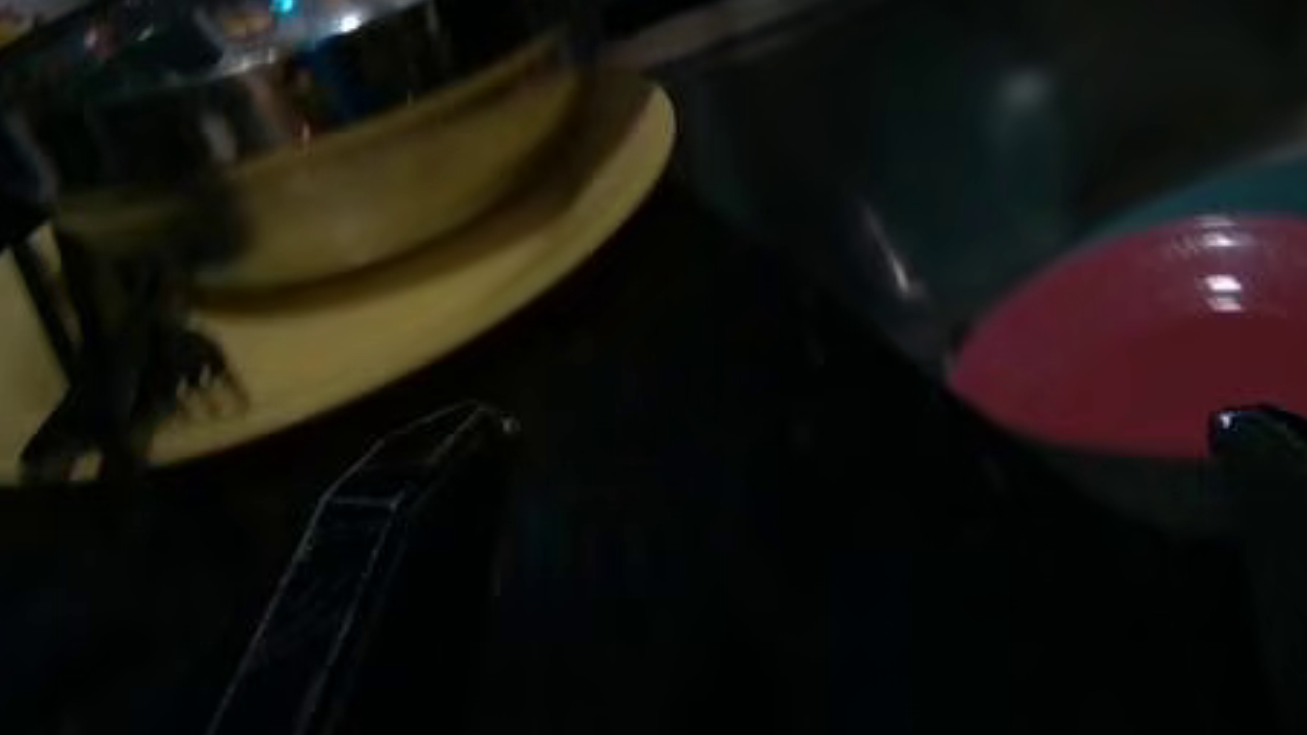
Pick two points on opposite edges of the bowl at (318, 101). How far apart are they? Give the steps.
True size ≈ 14.5 cm
Opposite edges: (35, 202), (596, 4)
Size in the image = sqrt((596 - 35)^2 + (202 - 4)^2) = 595 px
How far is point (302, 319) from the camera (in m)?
0.300
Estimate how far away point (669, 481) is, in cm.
21.8
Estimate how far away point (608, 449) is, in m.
0.232
